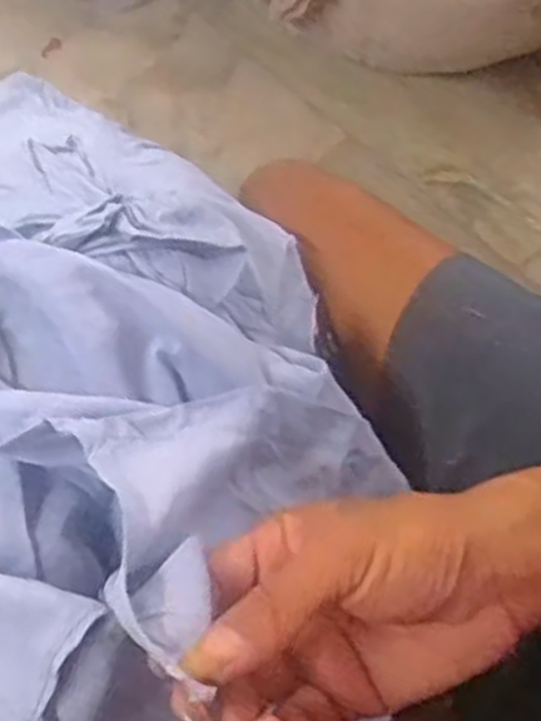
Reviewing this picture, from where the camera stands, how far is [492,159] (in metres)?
1.240

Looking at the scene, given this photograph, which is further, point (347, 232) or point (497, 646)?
point (347, 232)

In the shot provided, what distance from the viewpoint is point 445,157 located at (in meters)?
1.244

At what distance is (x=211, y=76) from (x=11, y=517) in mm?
986

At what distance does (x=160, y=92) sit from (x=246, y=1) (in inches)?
8.09

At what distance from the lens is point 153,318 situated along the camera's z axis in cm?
45.8

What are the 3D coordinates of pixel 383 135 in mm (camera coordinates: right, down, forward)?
(166, -331, 1274)

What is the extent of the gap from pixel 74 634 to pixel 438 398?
0.890 feet

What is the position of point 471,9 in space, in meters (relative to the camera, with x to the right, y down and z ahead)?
(0.248, -0.432, 1.046)

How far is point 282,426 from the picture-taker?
1.563 ft

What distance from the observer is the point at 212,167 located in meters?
1.198

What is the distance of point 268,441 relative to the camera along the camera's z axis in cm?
47.4

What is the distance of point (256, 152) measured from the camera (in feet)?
3.975

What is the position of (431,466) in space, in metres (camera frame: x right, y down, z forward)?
(0.094, 0.059, 0.551)

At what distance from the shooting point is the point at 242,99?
4.139 feet

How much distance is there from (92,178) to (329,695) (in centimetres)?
32.3

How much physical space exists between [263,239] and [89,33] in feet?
2.917

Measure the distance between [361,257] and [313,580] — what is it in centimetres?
30.4

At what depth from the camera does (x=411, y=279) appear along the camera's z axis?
0.596 metres
